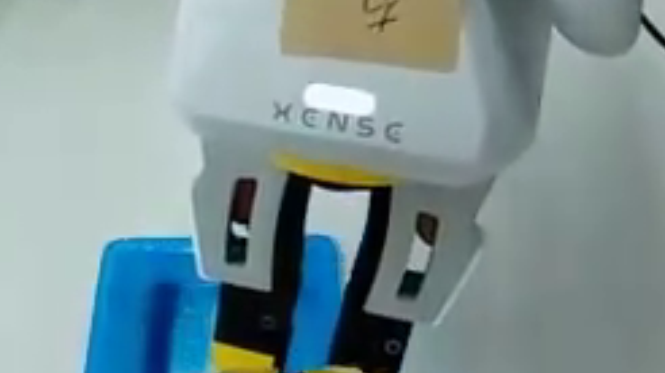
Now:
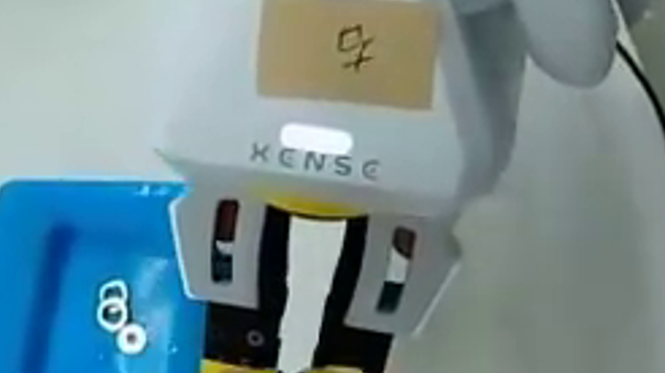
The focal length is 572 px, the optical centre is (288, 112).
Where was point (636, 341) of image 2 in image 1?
out of view
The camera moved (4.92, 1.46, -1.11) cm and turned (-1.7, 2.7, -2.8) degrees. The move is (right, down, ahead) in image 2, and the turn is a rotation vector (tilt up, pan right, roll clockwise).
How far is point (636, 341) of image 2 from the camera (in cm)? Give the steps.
Match in image 1: out of view, so can't triangulate
Depth by eye ≈ 24.9 cm
